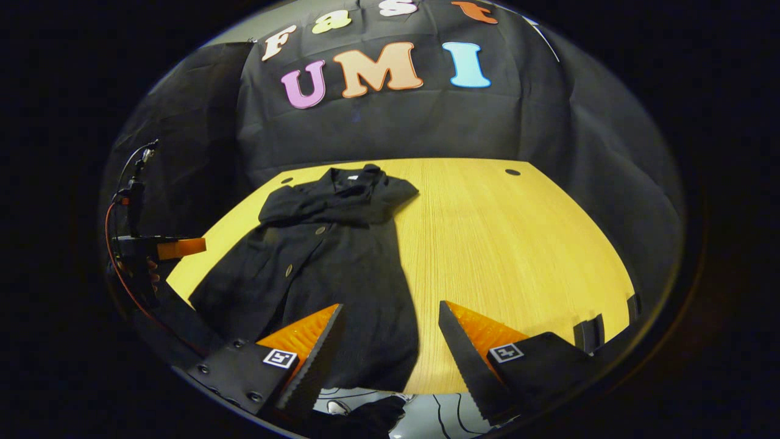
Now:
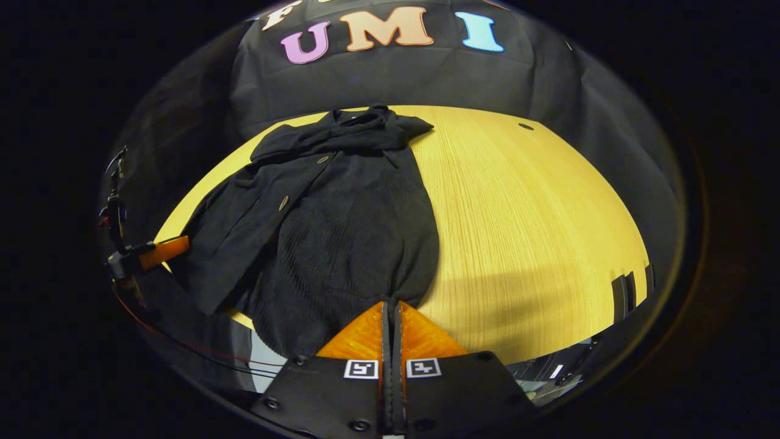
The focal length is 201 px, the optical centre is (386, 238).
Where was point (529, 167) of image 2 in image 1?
[504, 225]
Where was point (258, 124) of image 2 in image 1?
[265, 169]
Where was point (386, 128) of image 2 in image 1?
[371, 203]
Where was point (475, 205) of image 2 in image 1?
[441, 275]
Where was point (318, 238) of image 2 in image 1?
[312, 304]
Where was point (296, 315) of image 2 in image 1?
hidden
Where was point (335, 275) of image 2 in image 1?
hidden
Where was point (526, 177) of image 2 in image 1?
[498, 237]
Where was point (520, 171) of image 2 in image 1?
[494, 231]
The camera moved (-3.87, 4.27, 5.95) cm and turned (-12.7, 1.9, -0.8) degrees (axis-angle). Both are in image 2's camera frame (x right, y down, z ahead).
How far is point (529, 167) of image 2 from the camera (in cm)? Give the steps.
Same point in image 1: (504, 225)
Lens distortion: too large to triangulate
Depth by eye ~ 27.1 cm
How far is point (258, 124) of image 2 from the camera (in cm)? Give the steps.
Same point in image 1: (265, 169)
Lens distortion: too large to triangulate
Depth by eye ~ 79.9 cm
